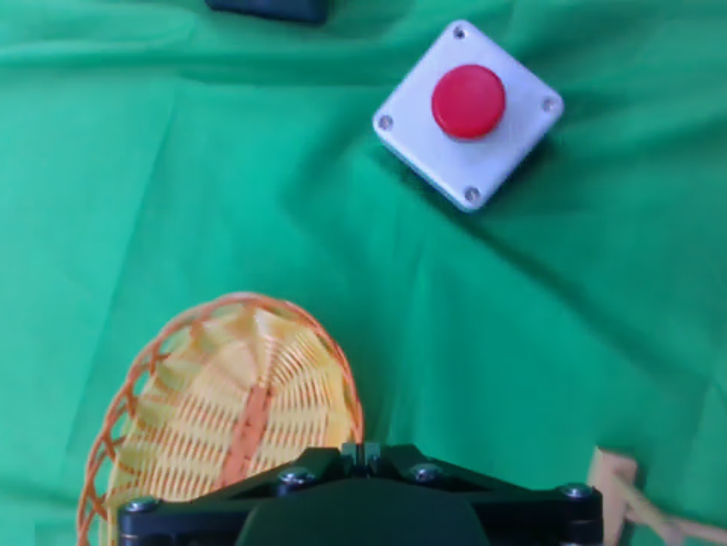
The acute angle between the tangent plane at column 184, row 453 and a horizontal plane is 4°.
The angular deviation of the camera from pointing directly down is 6°.
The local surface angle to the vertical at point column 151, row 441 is 60°.
